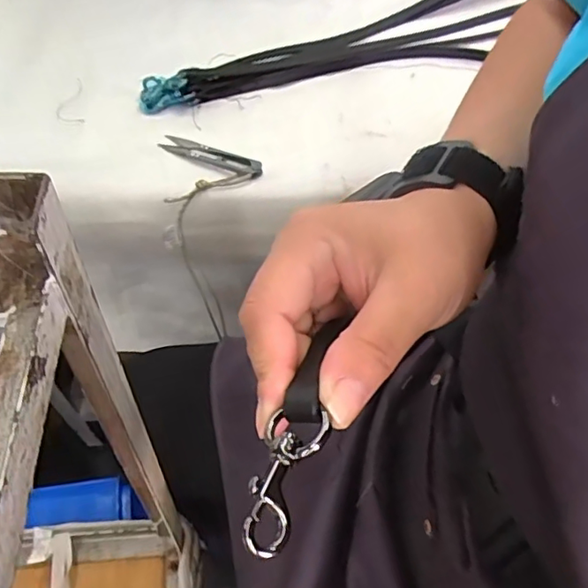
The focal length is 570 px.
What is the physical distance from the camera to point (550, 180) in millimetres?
204

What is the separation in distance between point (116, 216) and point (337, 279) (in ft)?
1.186

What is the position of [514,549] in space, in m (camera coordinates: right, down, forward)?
(0.102, 0.118, 0.265)

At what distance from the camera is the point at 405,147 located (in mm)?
540

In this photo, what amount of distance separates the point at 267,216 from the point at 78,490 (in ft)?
1.335

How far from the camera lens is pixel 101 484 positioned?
26.53 inches

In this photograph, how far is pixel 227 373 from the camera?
1.656ft

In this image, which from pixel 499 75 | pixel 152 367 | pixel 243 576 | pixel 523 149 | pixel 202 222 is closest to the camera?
pixel 523 149

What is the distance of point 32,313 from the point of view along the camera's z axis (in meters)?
0.223

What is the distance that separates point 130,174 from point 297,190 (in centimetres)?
15.4

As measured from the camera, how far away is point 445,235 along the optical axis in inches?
8.76

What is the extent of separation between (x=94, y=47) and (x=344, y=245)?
0.806 m

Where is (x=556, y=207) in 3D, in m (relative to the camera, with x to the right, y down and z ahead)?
(0.089, -0.029, 0.196)

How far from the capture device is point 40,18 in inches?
34.82

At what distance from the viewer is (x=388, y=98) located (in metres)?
0.590

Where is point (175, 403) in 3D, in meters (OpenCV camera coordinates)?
(-0.123, 0.113, 0.590)

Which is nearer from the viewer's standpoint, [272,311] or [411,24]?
[272,311]

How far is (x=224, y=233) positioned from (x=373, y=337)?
14.17 inches

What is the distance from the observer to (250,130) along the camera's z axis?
560mm

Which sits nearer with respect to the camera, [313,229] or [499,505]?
[313,229]

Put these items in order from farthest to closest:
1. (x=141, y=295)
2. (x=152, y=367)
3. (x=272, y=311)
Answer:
(x=141, y=295), (x=152, y=367), (x=272, y=311)

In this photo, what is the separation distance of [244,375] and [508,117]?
30.0 centimetres

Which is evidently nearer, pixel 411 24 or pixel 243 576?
pixel 243 576
